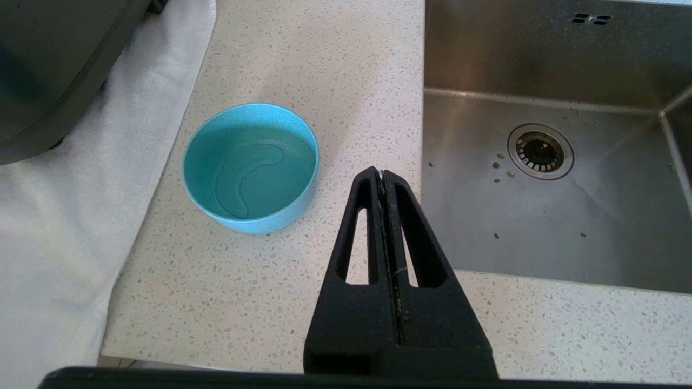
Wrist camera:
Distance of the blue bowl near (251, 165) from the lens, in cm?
The distance between the lens and the blue bowl near (251, 165) is 33.9 centimetres.

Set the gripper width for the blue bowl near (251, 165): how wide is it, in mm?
Side to side, the width of the blue bowl near (251, 165) is about 116 millimetres.

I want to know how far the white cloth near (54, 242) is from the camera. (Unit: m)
The estimated depth of the white cloth near (54, 242) from the camera is 0.311 metres.

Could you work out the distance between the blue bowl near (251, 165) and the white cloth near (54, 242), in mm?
The white cloth near (54, 242) lies at a distance from the blue bowl near (251, 165) of about 186 millimetres.

